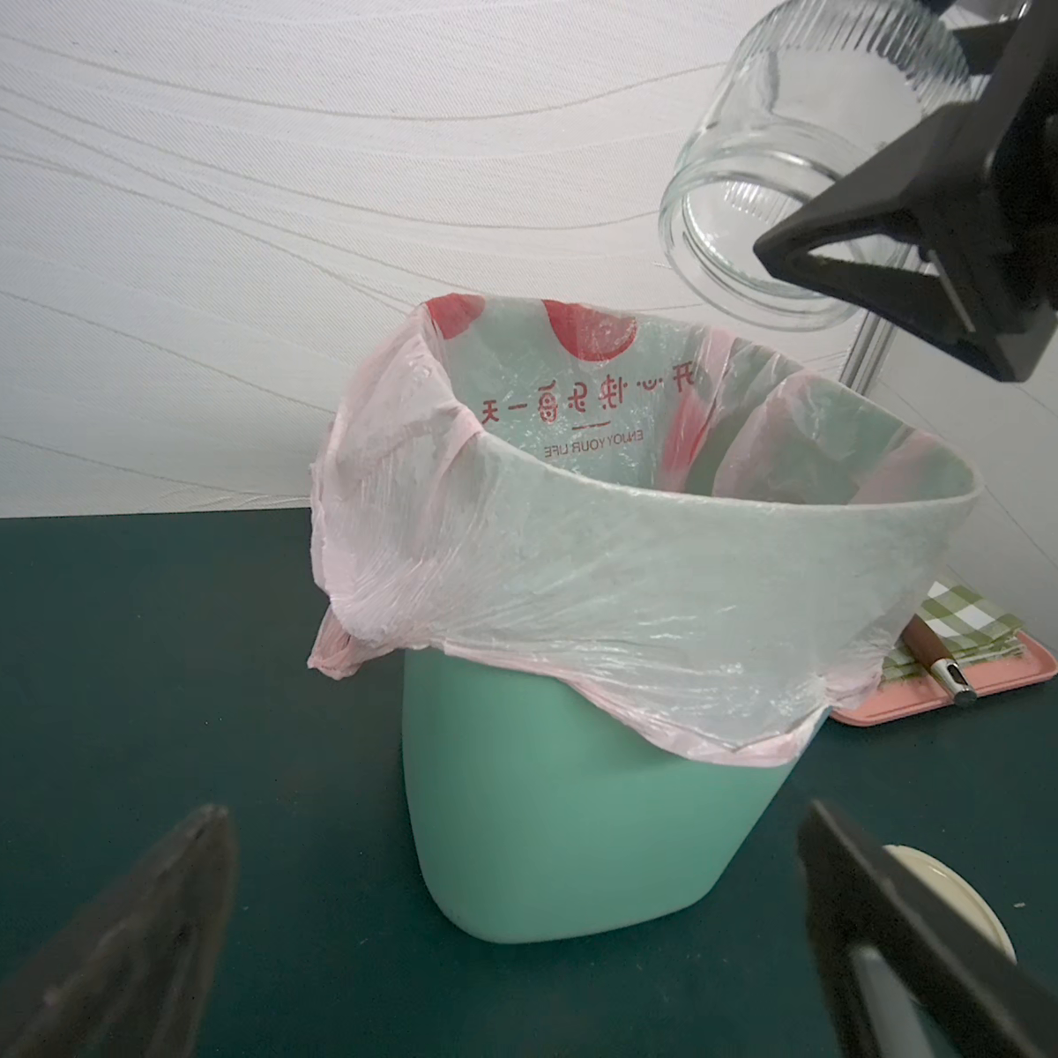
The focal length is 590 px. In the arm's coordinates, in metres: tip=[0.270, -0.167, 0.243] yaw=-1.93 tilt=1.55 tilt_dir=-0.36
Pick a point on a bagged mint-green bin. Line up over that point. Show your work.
Bagged mint-green bin: pixel (573, 831)
Where the gripper would land: below the image
Offset right in the image: about 0.047 m
Offset up in the image: about 0.097 m
Image right, in the arm's axes = (cos(yaw), sin(yaw)) = (cos(-1.93), sin(-1.93)) = (-0.352, -0.936)
Image up, in the arm's axes = (-sin(yaw), cos(yaw)) = (0.936, -0.352)
Move = offset right * image right + offset up * image up = 0.047 * (-0.352, -0.936) + 0.097 * (0.936, -0.352) = (0.074, -0.078) m
New position = tip + move = (0.270, -0.167) + (0.074, -0.078) = (0.344, -0.245) m
Distance to move = sqrt(0.074^2 + (-0.078)^2) = 0.108 m
Already lined up (within 0.02 m)? 0.108 >= 0.02, so no
